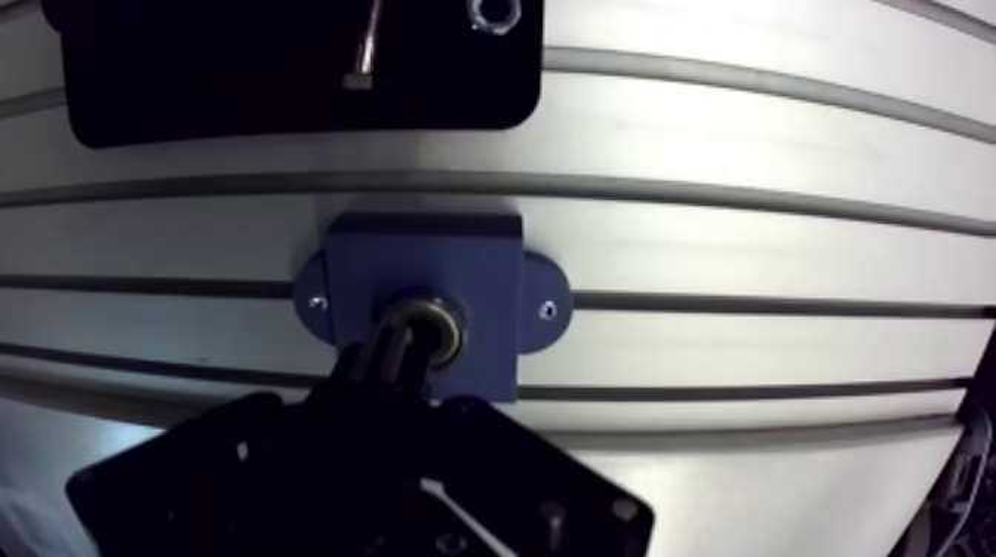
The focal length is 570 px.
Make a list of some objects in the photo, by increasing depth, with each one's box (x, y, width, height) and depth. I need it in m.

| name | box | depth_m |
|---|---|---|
| metal bolt | [612, 498, 27, 23] | 0.096 |
| metal bolt | [342, 0, 40, 90] | 0.181 |
| black tray | [43, 0, 499, 147] | 0.186 |
| blue mounting block | [295, 213, 279, 188] | 0.215 |

